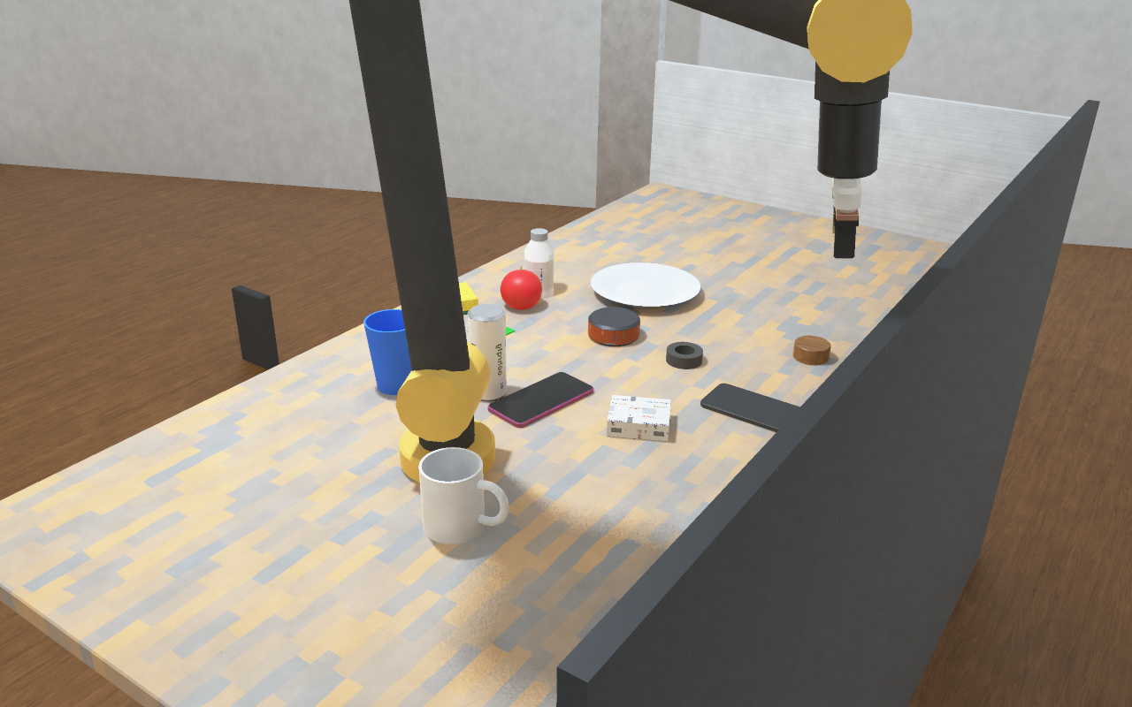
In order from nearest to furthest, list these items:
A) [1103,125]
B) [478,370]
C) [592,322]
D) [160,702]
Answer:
1. [160,702]
2. [478,370]
3. [592,322]
4. [1103,125]

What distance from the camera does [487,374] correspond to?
4.076ft

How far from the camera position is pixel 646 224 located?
207.8 centimetres

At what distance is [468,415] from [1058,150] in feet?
3.281

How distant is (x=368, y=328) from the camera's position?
1.369 metres

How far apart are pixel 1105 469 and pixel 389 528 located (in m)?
2.174

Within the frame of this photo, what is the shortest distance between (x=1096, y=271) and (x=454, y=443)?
3.426 metres

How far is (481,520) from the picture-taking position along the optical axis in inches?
44.11

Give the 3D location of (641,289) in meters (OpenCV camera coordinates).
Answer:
(0.137, -0.116, 1.762)

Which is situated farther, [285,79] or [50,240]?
[285,79]

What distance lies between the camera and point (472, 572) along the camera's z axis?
42.27 inches

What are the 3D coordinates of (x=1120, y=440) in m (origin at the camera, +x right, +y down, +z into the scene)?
(1.539, 0.242, 2.699)

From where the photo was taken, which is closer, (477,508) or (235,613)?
(235,613)

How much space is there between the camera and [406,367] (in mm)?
1401

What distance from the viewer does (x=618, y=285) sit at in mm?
1775

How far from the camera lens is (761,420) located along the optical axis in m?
1.354

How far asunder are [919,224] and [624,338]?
82.8 cm
